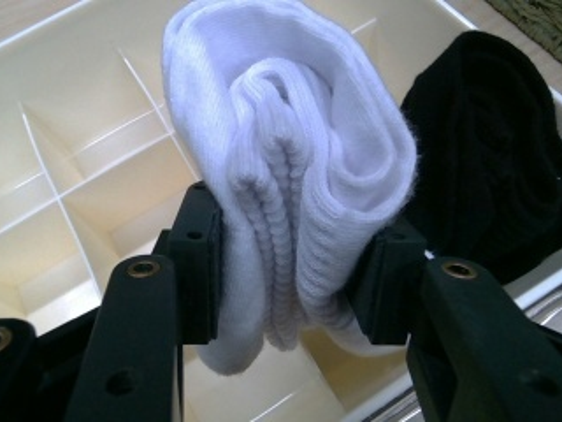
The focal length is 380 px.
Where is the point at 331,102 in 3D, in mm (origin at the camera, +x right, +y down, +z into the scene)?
(12, -26, 93)

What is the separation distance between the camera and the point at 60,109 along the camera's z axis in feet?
0.65

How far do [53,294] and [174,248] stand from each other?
156 mm

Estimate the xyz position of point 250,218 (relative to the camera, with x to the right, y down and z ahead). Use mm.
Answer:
(-8, 2, 94)

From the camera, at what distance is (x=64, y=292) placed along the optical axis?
0.19m

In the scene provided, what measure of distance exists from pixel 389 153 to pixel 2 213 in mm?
227

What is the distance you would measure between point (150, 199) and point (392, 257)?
5.93 inches

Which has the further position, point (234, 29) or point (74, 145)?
point (74, 145)

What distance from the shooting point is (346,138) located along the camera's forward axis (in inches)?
3.51

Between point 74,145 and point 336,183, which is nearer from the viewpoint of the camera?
point 336,183

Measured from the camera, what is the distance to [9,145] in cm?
19.7

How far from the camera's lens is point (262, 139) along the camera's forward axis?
0.09 m

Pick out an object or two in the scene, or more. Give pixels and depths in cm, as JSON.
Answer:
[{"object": "black sock", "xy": [497, 150], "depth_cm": 12.5}, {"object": "rolled white sock", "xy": [295, 166], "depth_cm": 8.9}]

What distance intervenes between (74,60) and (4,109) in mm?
43

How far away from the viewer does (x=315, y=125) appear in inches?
3.51

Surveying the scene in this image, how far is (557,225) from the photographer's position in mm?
124

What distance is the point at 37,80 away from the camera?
0.18 m
